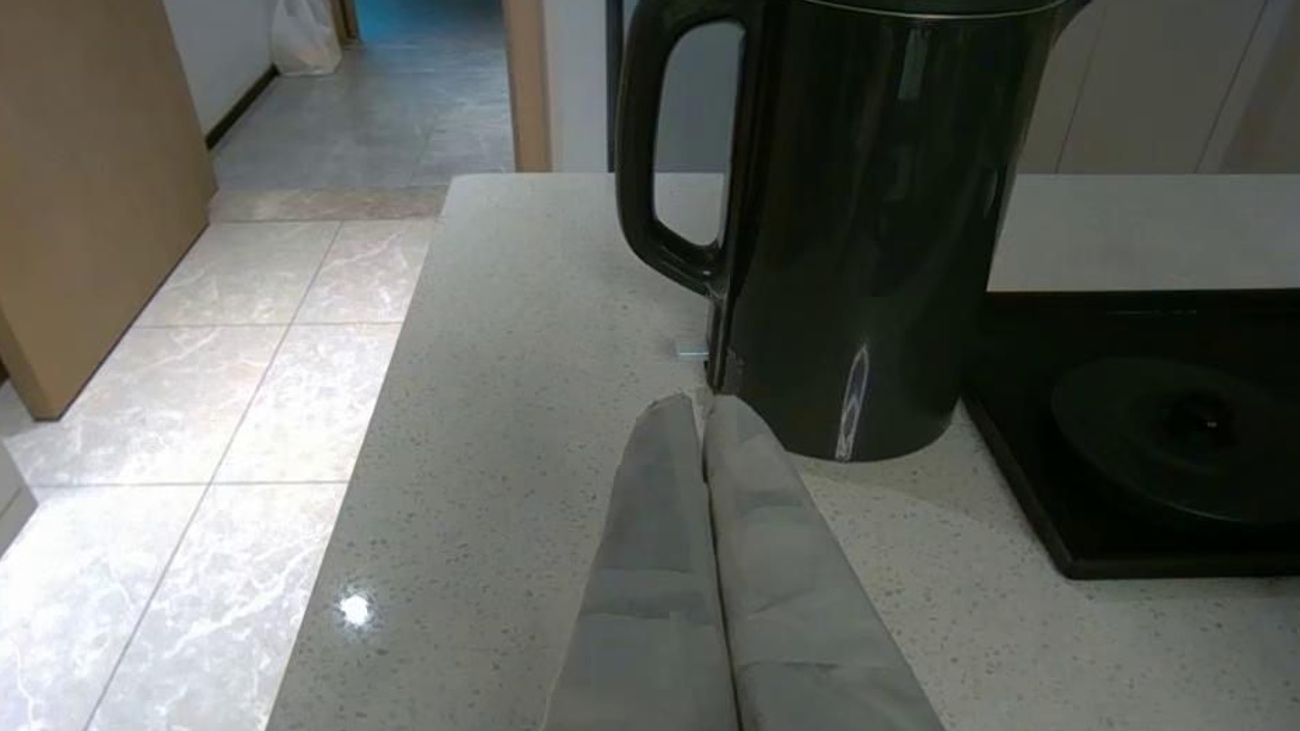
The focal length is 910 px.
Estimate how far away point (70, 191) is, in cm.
206.3
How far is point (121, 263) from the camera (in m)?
2.292
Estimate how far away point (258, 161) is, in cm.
334.1
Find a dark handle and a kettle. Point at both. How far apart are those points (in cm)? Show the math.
Dark handle: at (691, 7), depth ~ 38.9 cm
Kettle: at (897, 46), depth ~ 35.3 cm
Offset in the image plane ~ 8.4 cm
Depth offset = 38.9 - 35.3 = 3.6 cm
Total distance = sqrt(offset in the image plane**2 + depth offset**2) = sqrt(8.4**2 + 3.6**2) = 9.1 cm
